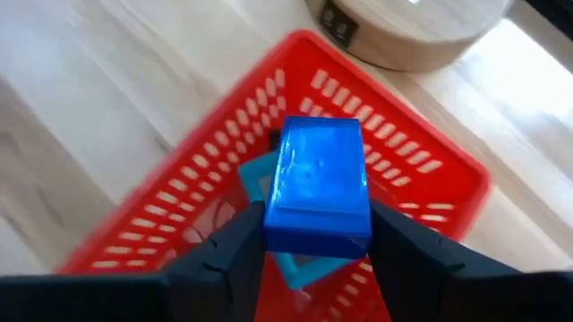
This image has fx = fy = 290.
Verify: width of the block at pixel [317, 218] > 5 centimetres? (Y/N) N
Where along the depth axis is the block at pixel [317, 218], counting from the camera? 9.2 centimetres
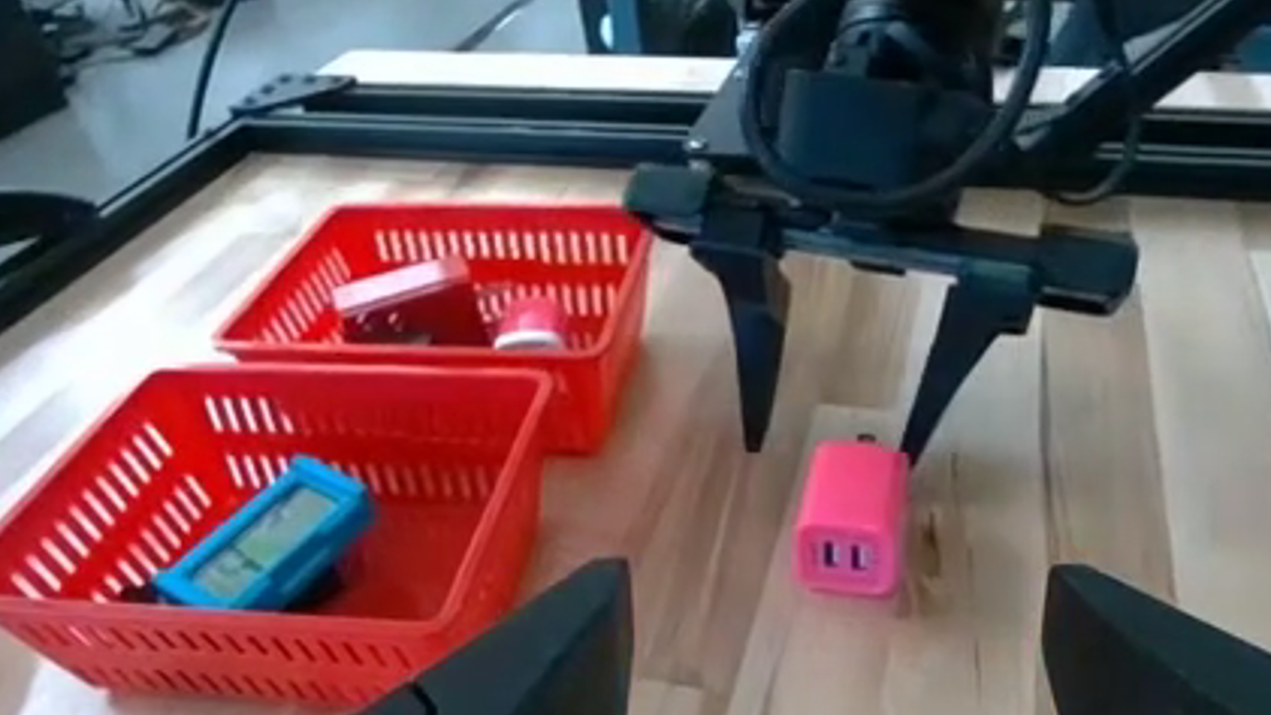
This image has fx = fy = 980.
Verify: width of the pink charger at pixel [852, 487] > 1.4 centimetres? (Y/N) Y
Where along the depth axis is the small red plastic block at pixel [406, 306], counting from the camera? 39.4 centimetres
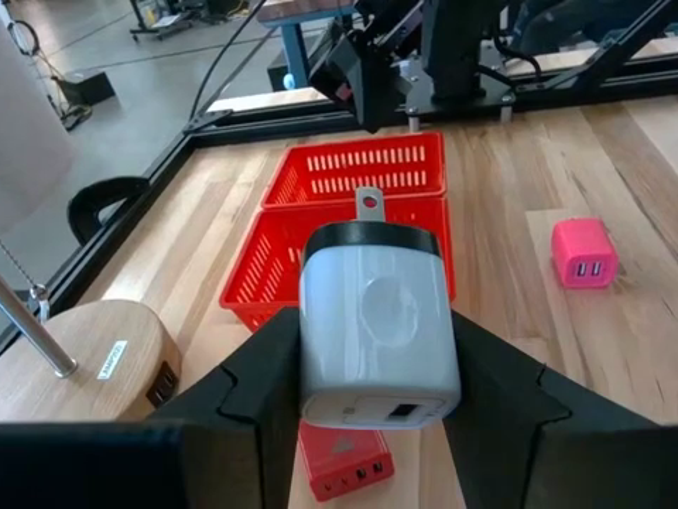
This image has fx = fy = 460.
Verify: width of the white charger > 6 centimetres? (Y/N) N
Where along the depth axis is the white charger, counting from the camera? 8.2 centimetres
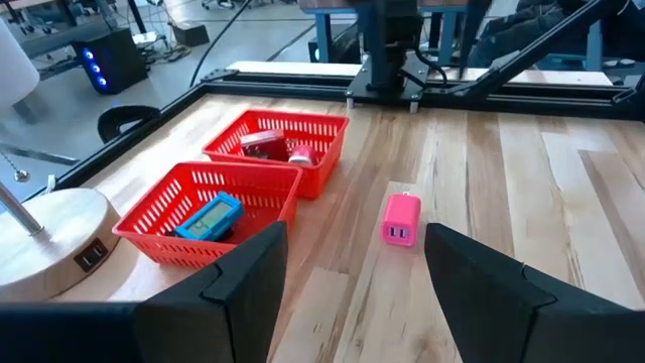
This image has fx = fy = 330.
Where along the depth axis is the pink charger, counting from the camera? 31.3 centimetres
